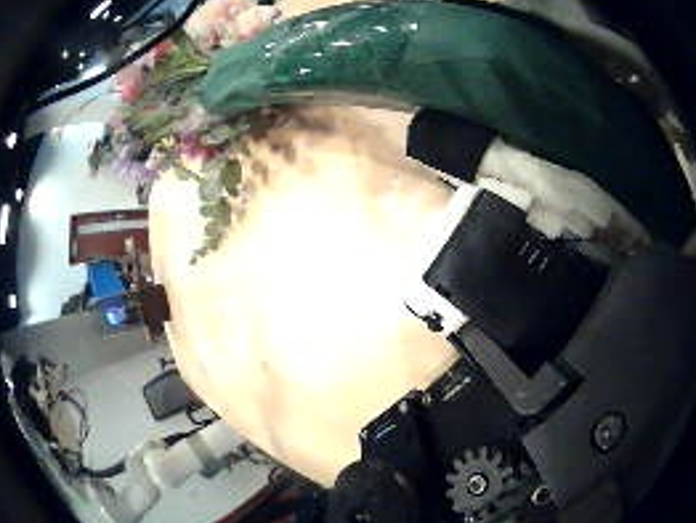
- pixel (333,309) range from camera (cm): 14.0
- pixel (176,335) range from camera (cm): 46.8
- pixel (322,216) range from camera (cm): 13.7
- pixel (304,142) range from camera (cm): 13.9
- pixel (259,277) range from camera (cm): 18.2
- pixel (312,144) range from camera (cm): 13.6
